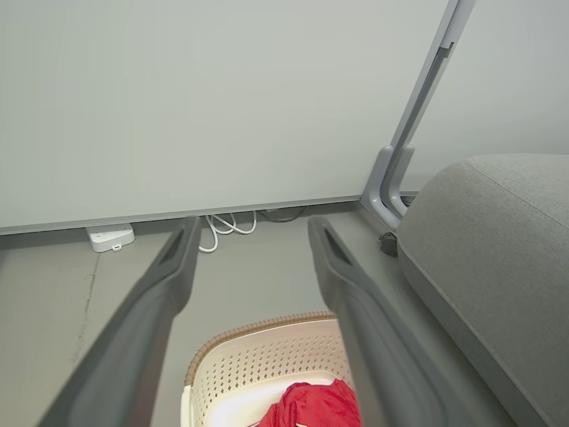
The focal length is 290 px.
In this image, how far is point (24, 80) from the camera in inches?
16.13

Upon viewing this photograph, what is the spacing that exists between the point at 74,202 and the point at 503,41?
1061 millimetres

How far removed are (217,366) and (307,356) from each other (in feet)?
0.511

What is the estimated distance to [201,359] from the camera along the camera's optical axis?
0.361 m

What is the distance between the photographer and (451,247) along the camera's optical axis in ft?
1.787

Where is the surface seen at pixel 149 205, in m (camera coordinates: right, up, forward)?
(-0.307, 0.018, 0.638)

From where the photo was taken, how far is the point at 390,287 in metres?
0.720

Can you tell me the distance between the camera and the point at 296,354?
478mm

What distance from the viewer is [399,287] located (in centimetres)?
72.7

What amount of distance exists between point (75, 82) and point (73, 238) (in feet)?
1.262

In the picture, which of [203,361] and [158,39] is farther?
[158,39]

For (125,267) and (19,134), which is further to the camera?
(125,267)

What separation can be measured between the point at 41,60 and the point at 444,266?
2.525 ft

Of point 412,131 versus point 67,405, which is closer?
point 67,405

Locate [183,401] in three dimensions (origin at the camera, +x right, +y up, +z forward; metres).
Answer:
(-0.107, -0.199, 0.301)

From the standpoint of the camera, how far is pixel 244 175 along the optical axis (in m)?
0.684

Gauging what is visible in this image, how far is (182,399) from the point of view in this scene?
30.3 cm

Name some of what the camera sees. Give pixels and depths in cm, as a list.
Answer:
- basket (265, 356): 45.1 cm
